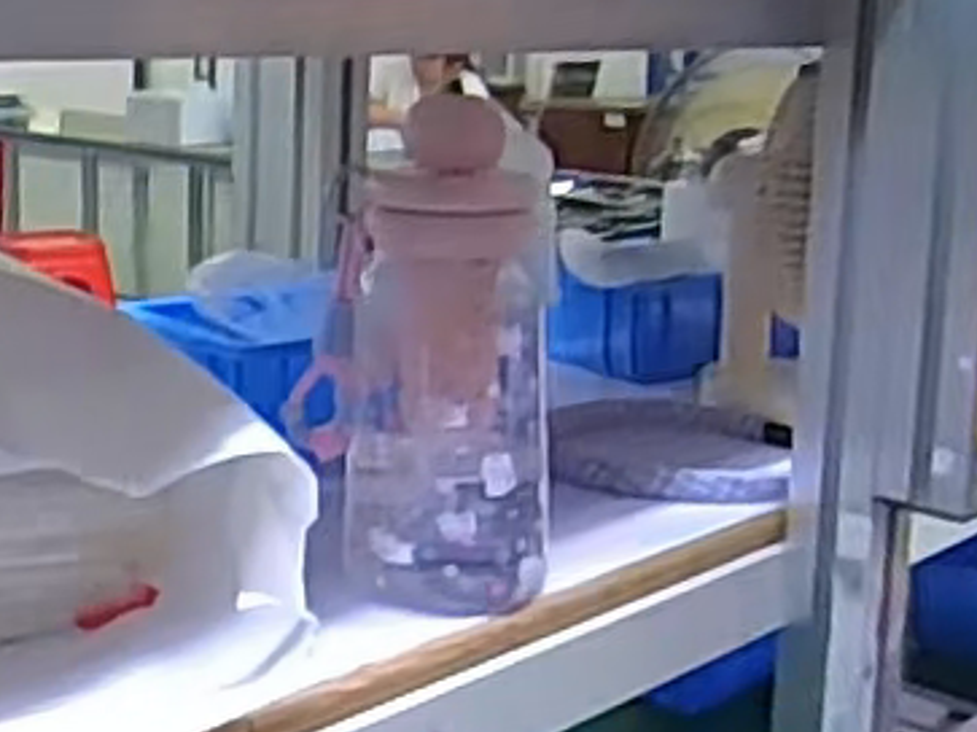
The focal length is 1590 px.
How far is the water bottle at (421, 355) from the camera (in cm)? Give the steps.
Edge pixels: (421, 98), (418, 611)
Real size ≈ 19.9 cm
Size in the image = √((421 - 418)² + (611 - 98)²) = 513 px
Distance from the camera = focal length · real size / size in the image = 1590 · 19.9 / 513 = 61.7 cm
